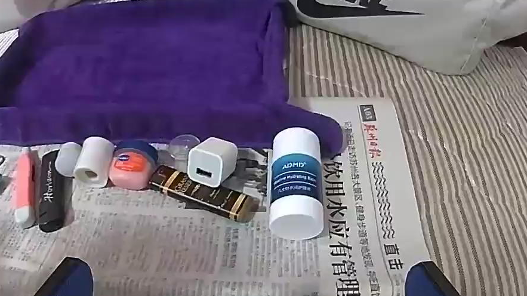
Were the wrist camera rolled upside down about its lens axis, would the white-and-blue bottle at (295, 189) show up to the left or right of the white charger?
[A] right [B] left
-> B
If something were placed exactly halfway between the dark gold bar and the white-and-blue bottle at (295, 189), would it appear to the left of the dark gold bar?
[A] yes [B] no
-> B
